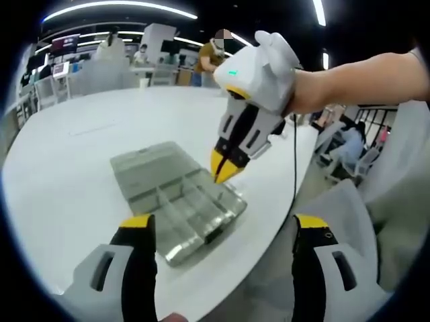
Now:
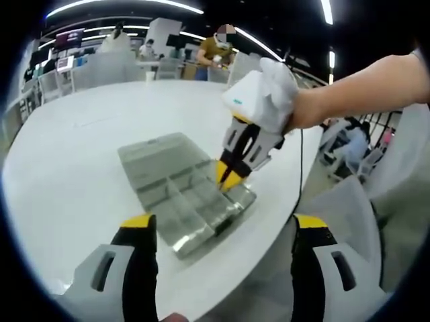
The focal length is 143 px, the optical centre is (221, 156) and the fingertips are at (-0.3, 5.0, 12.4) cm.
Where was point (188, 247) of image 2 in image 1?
[181, 255]
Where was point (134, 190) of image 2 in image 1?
[125, 199]
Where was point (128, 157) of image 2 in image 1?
[121, 166]
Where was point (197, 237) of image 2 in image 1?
[189, 246]
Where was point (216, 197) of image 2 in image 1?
[207, 206]
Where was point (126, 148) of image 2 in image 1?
[119, 157]
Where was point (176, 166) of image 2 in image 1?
[167, 176]
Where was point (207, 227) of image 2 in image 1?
[197, 237]
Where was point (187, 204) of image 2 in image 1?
[178, 213]
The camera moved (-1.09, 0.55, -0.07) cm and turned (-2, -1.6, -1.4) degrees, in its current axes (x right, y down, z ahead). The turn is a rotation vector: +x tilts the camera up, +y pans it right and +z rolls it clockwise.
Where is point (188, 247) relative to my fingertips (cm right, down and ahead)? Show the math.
Same point in image 1: (181, 255)
Lens distortion: too large to triangulate
Estimated depth ~ 14.7 cm
Right of the camera ~ -4.0 cm
Down from the camera ~ 11.2 cm
From the fingertips = (right, down, depth) - fingertips = (-4.0, 11.2, 14.7) - (-0.3, 5.0, 12.4) = (-3.7, 6.2, 2.3) cm
If I closed now, would that point be between the fingertips? no
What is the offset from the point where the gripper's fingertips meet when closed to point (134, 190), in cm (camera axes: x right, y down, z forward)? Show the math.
Same point in image 1: (125, 199)
Lens distortion: too large to triangulate
Estimated depth ~ 18.4 cm
Right of the camera ~ -13.3 cm
Down from the camera ~ 5.2 cm
From the fingertips = (right, down, depth) - fingertips = (-13.3, 5.2, 18.4) - (-0.3, 5.0, 12.4) = (-13.0, 0.2, 6.0) cm
If I closed now, would that point be between the fingertips? no
